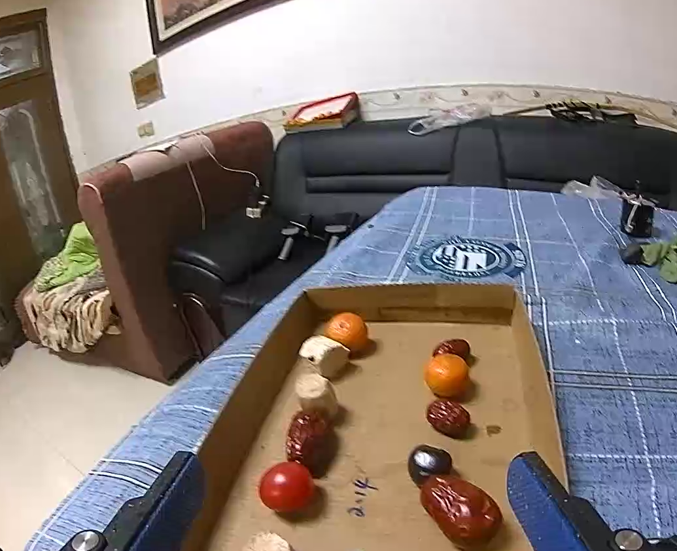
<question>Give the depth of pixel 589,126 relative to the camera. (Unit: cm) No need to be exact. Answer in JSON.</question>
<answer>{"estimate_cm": 120}</answer>
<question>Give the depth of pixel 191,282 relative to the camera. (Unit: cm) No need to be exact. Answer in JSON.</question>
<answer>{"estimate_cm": 147}</answer>
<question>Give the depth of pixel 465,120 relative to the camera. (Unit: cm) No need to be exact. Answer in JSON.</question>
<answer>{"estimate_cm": 139}</answer>
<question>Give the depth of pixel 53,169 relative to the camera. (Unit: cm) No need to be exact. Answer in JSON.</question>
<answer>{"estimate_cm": 267}</answer>
